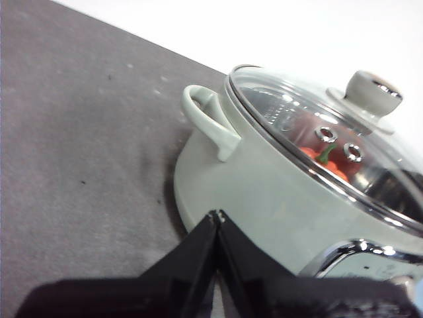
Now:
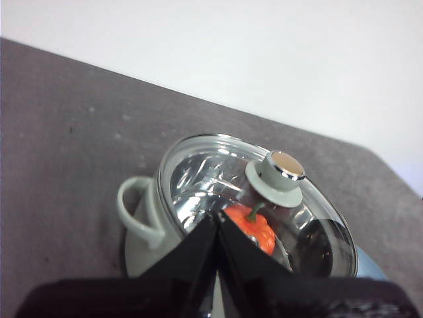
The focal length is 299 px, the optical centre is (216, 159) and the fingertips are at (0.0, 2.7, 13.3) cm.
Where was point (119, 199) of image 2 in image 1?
[185, 95]
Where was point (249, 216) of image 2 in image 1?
[320, 157]
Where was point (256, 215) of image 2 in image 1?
[327, 157]
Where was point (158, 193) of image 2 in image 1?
[230, 99]
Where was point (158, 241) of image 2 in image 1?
[231, 147]
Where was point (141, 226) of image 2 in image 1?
[213, 122]
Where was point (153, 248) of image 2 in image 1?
[223, 158]
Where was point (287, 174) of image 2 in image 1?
[387, 88]
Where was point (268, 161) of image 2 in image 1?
[361, 76]
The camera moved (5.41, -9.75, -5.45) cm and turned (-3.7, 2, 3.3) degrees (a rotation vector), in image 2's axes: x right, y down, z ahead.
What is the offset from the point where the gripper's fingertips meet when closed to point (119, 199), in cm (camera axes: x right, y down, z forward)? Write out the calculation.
Same point in image 1: (185, 95)
Lens distortion: small
Corrected for the turn = (185, 95) rotated by (3.7, -2, -3.3) degrees = (170, 76)
Disparity in y = 76 − 199 = -123 px
Pixels from centre = 76 − 159 = -83 px
Depth = (focal length × move down − pixels from centre × move ahead) / disparity = (299 × (-9.75) − (-83) × (-5.45)) / (-123) = (-2915.25 − 452.35) / (-123) = -3367.6 / (-123) = 27.4 cm
Right of the camera = (x − centre x) × depth / focal length = (119 − 216) × 27.4 / 299 = -8.9 cm
Down from the camera = (y − centre y) × depth / focal length = (199 − 159) × 27.4 / 299 = 3.7 cm
Offset = (right, down, depth) − fingertips = (-8.9, 3.7, 27.4) − (0.0, 2.7, 13.3) = (-8.9, 1.0, 14.1) cm
Would the fingertips close on that exact spot? no
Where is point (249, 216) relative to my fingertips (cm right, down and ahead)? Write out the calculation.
Same point in image 1: (320, 157)
Lens distortion: small
Corrected for the turn = (320, 157) rotated by (3.7, -2, -3.3) degrees = (308, 132)
Disparity in y = 132 − 216 = -84 px
Pixels from centre = 132 − 159 = -27 px
Depth = (focal length × move down − pixels from centre × move ahead) / disparity = (299 × (-9.75) − (-27) × (-5.45)) / (-84) = (-2915.25 − 147.15) / (-84) = -3062.4 / (-84) = 36.5 cm
Right of the camera = (x − centre x) × depth / focal length = (249 − 216) × 36.5 / 299 = 4.0 cm
Down from the camera = (y − centre y) × depth / focal length = (216 − 159) × 36.5 / 299 = 7.0 cm
Offset = (right, down, depth) − fingertips = (4.0, 7.0, 36.5) − (0.0, 2.7, 13.3) = (4.0, 4.3, 23.2) cm
Would the fingertips close on that exact spot? no
